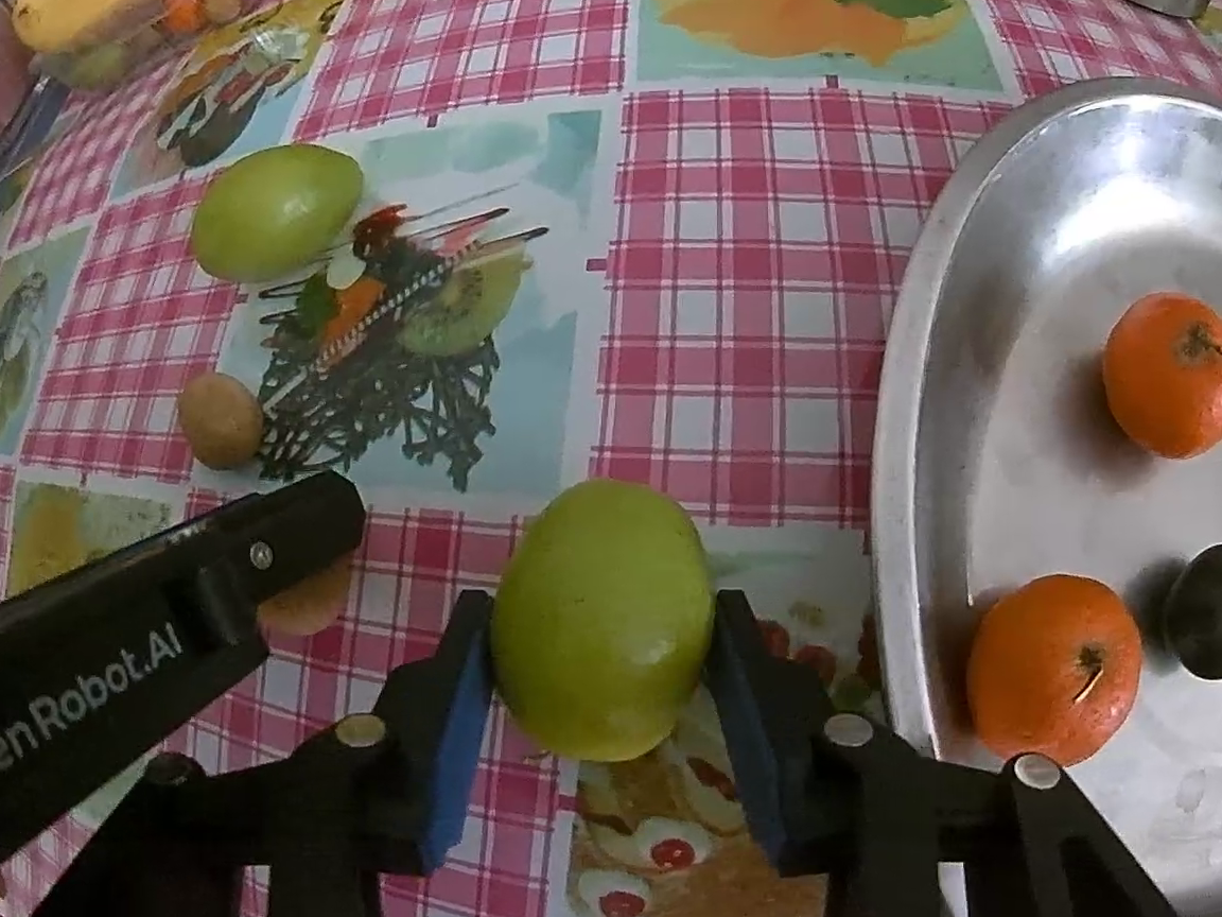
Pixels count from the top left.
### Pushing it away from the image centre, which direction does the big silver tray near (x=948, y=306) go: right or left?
right

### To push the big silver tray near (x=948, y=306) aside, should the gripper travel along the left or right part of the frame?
right

